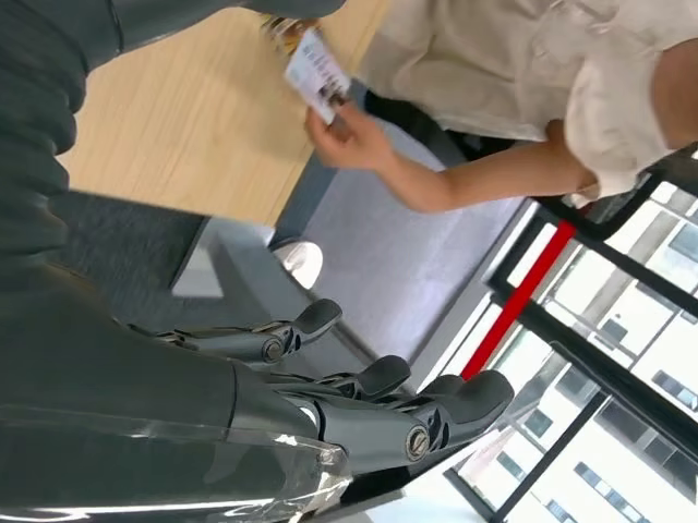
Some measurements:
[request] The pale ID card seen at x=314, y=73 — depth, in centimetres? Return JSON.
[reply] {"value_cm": 54.7}
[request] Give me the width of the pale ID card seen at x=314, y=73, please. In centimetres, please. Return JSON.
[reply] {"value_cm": 5.8}
